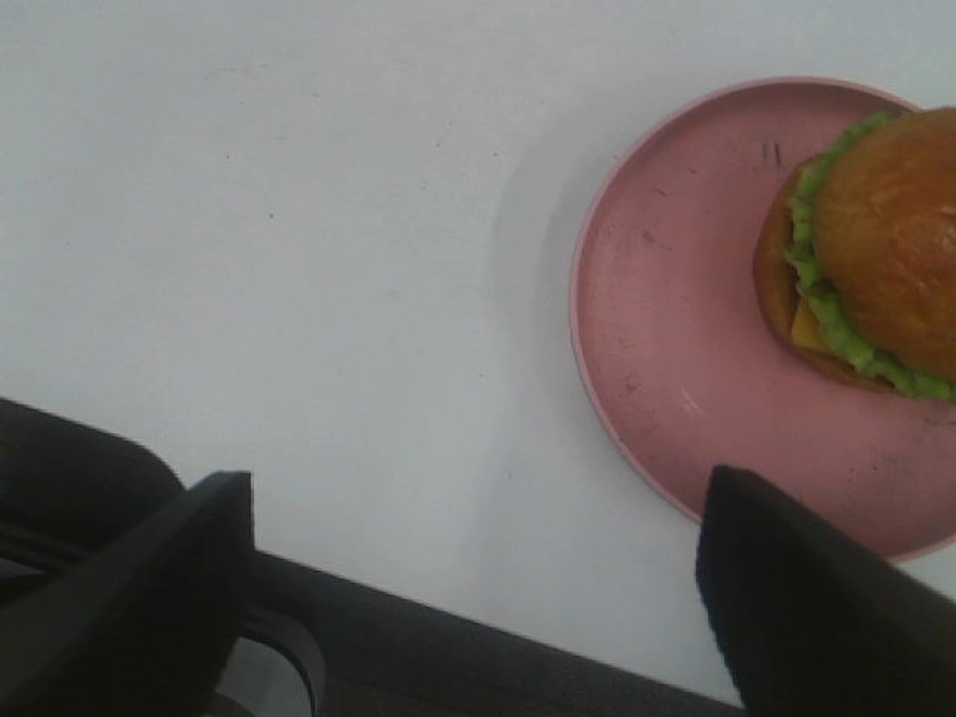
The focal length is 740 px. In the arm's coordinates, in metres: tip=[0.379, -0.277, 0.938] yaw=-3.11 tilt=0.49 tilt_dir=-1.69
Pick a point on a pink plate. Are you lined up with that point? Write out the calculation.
Pink plate: pixel (672, 330)
Spot straight below the gripper: (427, 460)
Error right in the image: about 0.106 m
Error up in the image: about 0.056 m
Image right, in the arm's axes = (cos(yaw), sin(yaw)) = (cos(-3.11), sin(-3.11)) = (-1.000, -0.032)
Image up, in the arm's axes = (-sin(yaw), cos(yaw)) = (0.032, -1.000)
Move = error right * image right + error up * image up = 0.106 * (-1.000, -0.032) + 0.056 * (0.032, -1.000) = (-0.104, -0.059) m
Goal = tip + move = (0.379, -0.277) + (-0.104, -0.059) = (0.275, -0.336) m
Distance to move = sqrt((-0.104)^2 + (-0.059)^2) = 0.120 m
Lined up (within 0.02 m)? 0.120 >= 0.02, so no
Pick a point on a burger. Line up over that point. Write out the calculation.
Burger: pixel (874, 254)
Spot straight below the gripper: (427, 460)
Error right in the image: about 0.145 m
Error up in the image: about 0.072 m
Image right, in the arm's axes = (cos(yaw), sin(yaw)) = (cos(-3.11), sin(-3.11)) = (-1.000, -0.032)
Image up, in the arm's axes = (-sin(yaw), cos(yaw)) = (0.032, -1.000)
Move = error right * image right + error up * image up = 0.145 * (-1.000, -0.032) + 0.072 * (0.032, -1.000) = (-0.143, -0.077) m
Goal = tip + move = (0.379, -0.277) + (-0.143, -0.077) = (0.236, -0.354) m
Distance to move = sqrt((-0.143)^2 + (-0.077)^2) = 0.162 m
Lined up already (within 0.02 m)? 0.162 >= 0.02, so no
